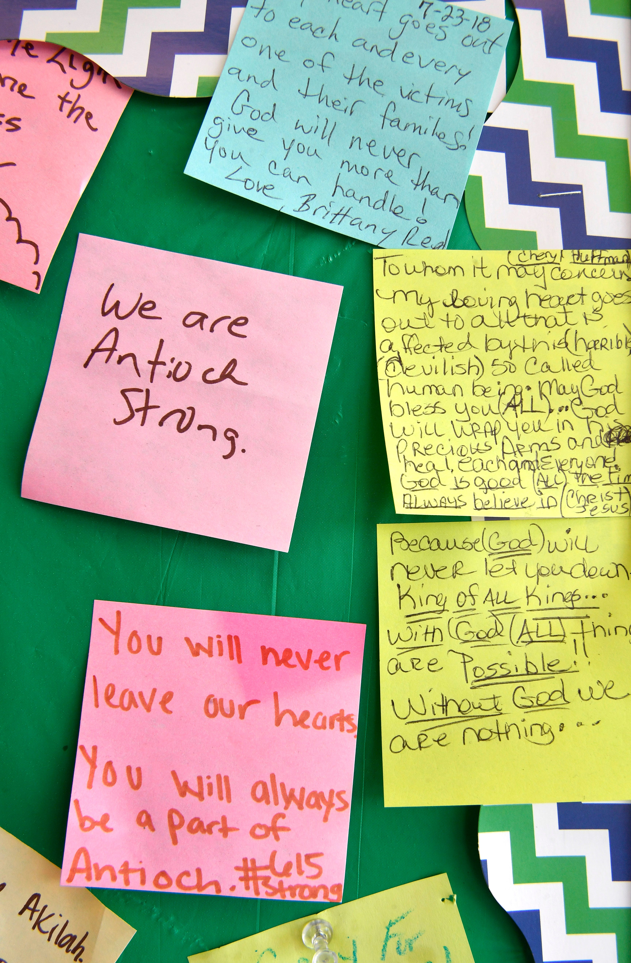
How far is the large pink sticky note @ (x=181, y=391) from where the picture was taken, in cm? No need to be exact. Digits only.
19
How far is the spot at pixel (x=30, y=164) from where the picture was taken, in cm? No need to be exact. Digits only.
19
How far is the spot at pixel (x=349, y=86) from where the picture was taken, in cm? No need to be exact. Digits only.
19
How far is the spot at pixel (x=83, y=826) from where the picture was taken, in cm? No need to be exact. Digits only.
19
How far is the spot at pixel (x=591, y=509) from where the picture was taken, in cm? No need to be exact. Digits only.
19
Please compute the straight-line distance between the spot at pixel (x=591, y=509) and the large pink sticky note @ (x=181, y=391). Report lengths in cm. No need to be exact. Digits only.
12
